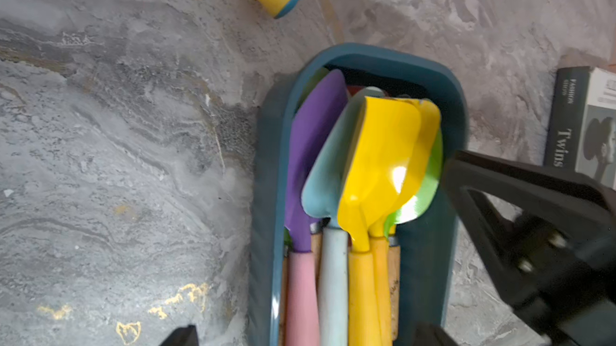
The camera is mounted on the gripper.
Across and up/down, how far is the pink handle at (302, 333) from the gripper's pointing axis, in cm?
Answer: 0.2 centimetres left, then 9.6 centimetres down
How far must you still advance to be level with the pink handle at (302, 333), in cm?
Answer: ~7.0 centimetres
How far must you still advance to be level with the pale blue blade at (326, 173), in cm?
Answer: ~11.6 centimetres
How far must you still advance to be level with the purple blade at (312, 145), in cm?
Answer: ~12.2 centimetres
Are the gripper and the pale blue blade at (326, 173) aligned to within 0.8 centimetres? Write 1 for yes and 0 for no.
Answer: 0
